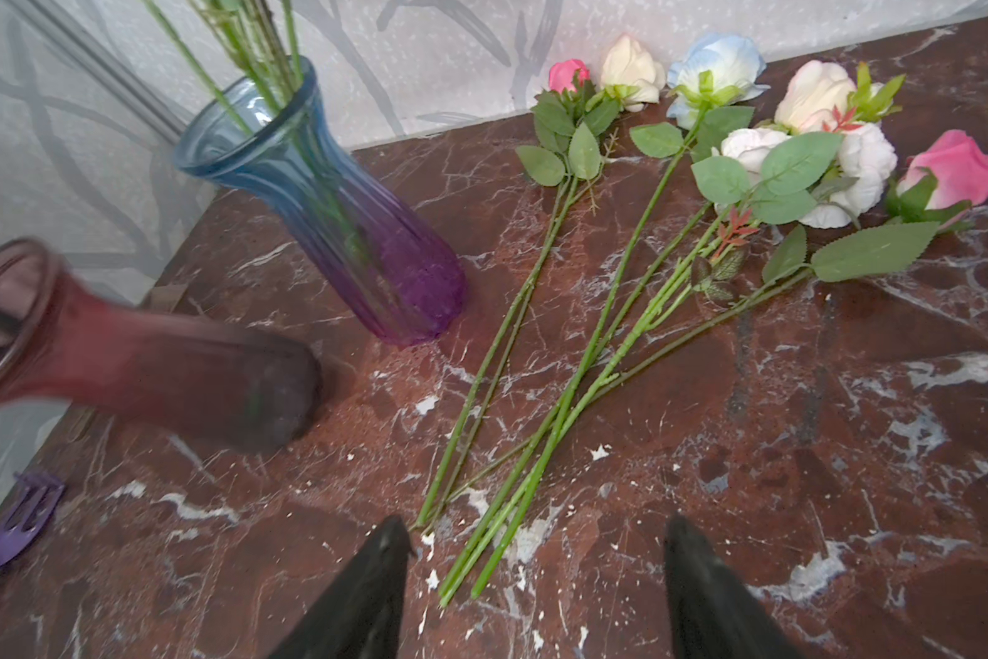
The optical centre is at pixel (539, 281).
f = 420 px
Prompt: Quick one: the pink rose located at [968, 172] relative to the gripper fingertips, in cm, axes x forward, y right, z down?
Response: (18.3, 29.0, -12.4)

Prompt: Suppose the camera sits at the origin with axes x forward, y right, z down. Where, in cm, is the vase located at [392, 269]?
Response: (34.7, -11.2, -1.7)

